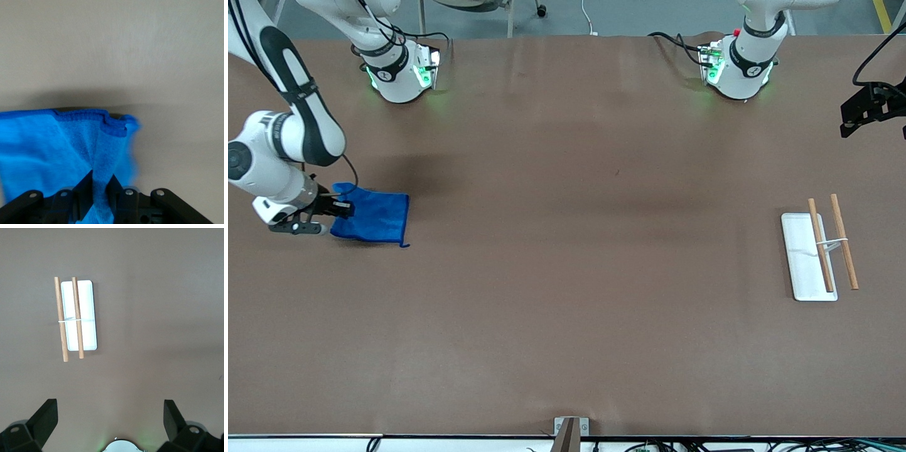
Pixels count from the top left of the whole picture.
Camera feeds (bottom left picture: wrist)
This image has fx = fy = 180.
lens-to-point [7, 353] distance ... 69.7 centimeters
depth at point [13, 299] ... 65.6 centimeters
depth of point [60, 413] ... 72.5 centimeters
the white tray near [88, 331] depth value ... 64.4 centimeters
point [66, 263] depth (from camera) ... 61.5 centimeters
